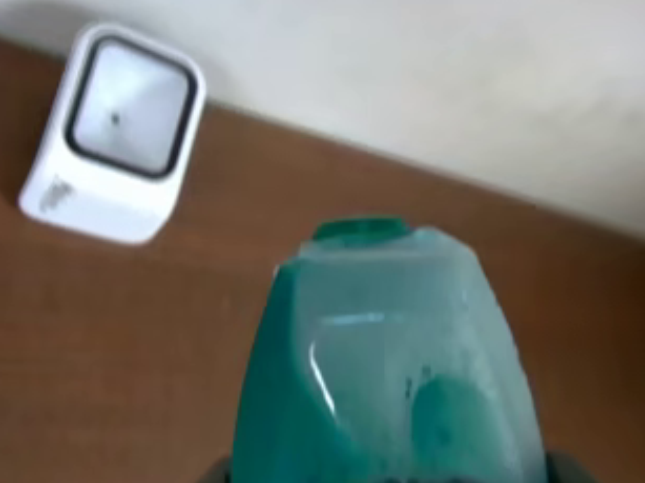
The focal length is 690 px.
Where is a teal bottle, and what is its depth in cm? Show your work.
Location: (385, 387)
Edge pixels: (238, 421), (516, 354)
Size in pixels = √((516 - 238)² + (421 - 354)²) = 286 px
True size ≈ 3.7 cm
Distance = focal length · true size / size in pixels = 690 · 3.7 / 286 = 8.9 cm
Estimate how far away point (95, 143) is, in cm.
43.3
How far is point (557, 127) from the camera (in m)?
0.68
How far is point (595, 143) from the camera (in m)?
0.72
